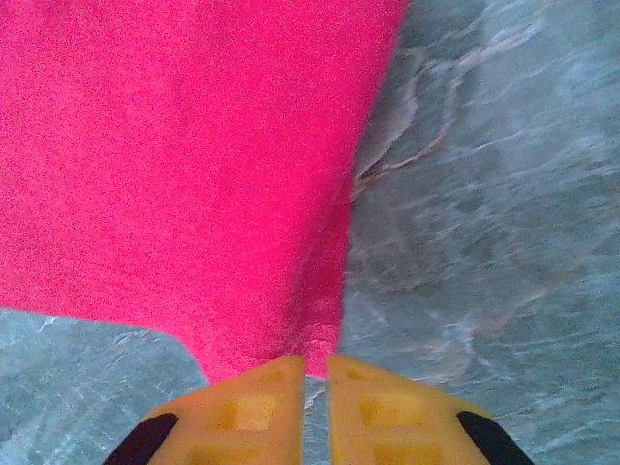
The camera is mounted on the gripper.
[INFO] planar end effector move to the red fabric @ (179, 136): 1.4 inches left, 2.0 inches up
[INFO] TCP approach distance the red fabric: 1.2 inches
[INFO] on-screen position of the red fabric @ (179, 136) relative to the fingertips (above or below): above
